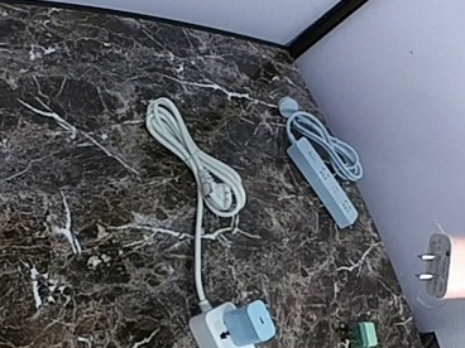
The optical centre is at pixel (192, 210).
With the camera at the origin and axes x right, y down, z forward, what are the coordinates of the blue plug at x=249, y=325 in centimetres? (5.8, 11.9, 43.6)
